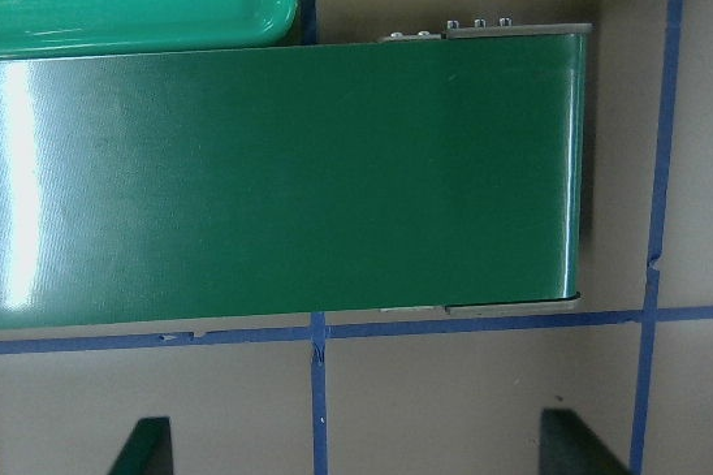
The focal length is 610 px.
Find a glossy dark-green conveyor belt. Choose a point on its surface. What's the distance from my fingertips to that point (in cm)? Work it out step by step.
Where the fingertips would meet: pixel (351, 426), depth: about 16.0 cm
Glossy dark-green conveyor belt: pixel (68, 191), depth: about 33.3 cm
Ahead = object depth - fingertip depth = 33.3 - 16.0 = 17.3 cm
Right of the fingertips: about -14.3 cm
Down from the fingertips: about -6.7 cm
Distance = sqrt(ahead^2 + right^2 + down^2) = sqrt(17.3^2 + (-14.3)^2 + (-6.7)^2) = 23.4 cm
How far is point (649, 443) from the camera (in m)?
0.46
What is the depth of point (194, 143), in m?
0.33
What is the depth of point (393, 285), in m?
0.35
